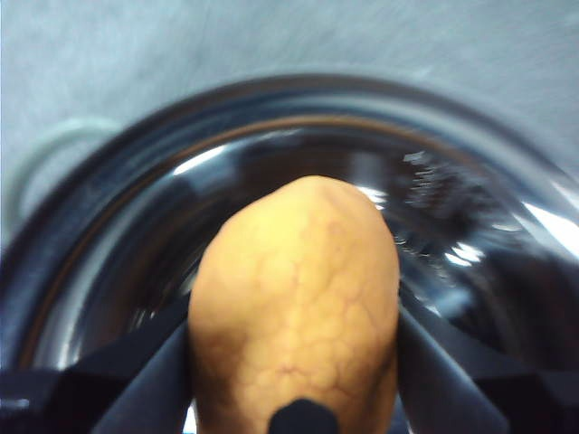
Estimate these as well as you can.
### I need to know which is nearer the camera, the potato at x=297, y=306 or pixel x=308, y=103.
the potato at x=297, y=306

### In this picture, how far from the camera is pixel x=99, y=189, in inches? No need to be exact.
7 inches

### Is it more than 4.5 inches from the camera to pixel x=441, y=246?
yes

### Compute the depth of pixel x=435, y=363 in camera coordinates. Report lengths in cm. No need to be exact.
9 centimetres

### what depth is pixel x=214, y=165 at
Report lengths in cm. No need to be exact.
19 centimetres

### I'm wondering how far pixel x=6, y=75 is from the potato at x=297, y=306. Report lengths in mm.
404 millimetres

